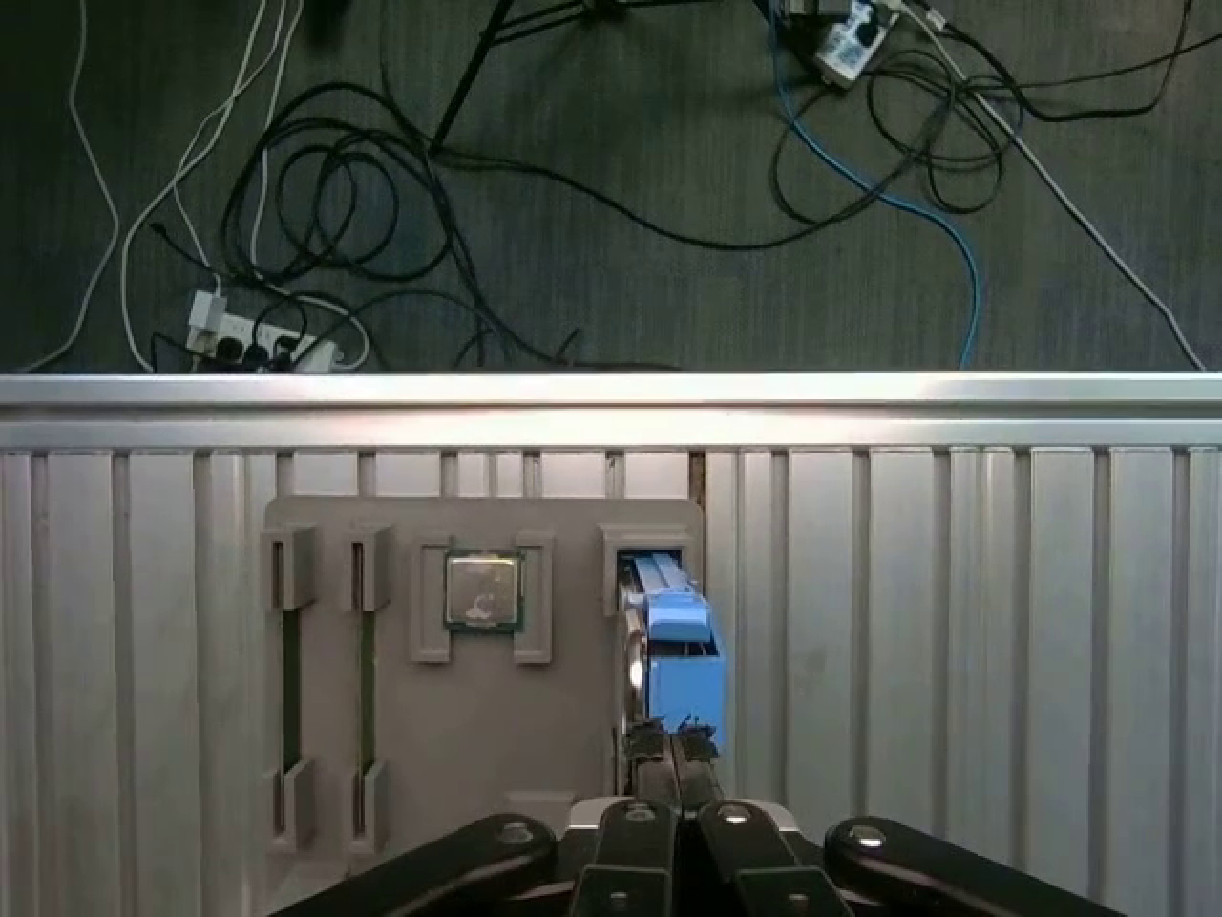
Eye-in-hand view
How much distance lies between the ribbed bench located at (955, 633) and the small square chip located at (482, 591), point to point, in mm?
That's roughly 229 millimeters.

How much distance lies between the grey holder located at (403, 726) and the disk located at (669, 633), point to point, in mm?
That's roughly 209 millimeters.

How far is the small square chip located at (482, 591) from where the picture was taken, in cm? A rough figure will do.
Approximately 34 centimeters.

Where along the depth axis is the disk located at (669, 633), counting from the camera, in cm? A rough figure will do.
That's 20 centimeters.

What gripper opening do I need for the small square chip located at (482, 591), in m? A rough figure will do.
Approximately 0.03 meters.

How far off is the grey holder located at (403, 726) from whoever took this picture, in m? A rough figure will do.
It's 0.36 meters away.

